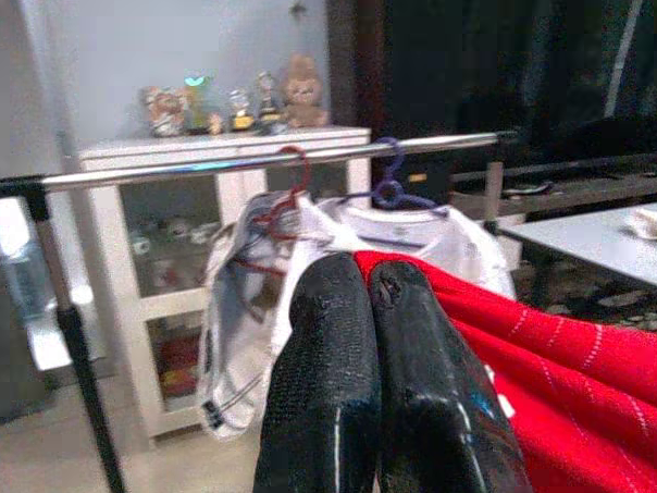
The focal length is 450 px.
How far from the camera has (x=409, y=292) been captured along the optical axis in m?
0.077

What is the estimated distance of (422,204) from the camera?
68.9 centimetres

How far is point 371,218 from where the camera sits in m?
0.723

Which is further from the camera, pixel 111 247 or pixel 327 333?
pixel 111 247

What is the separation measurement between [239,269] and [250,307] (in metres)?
0.061

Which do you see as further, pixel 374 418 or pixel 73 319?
pixel 73 319

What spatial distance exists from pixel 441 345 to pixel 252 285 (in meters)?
0.640

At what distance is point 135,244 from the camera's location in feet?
3.641

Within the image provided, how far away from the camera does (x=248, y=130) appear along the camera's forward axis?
1.308 m

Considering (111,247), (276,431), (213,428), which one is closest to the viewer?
(276,431)

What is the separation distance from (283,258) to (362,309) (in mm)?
602

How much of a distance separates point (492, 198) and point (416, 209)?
0.195 metres

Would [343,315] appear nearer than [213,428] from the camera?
Yes

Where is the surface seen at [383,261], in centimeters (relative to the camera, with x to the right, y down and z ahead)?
(1.2, 0.3, 9.7)

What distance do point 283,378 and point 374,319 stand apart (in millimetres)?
19

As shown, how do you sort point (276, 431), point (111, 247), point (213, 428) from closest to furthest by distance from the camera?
point (276, 431) < point (213, 428) < point (111, 247)

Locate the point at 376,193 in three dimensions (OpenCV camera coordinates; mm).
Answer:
(77, -84, 698)

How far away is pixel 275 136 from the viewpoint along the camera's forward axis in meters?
1.094

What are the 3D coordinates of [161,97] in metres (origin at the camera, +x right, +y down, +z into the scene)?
(-0.478, -0.426, 1.246)

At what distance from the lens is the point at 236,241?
65.0 cm

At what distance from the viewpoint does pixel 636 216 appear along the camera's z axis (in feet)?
2.759

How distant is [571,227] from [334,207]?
50.9 cm

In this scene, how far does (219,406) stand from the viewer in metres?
0.610
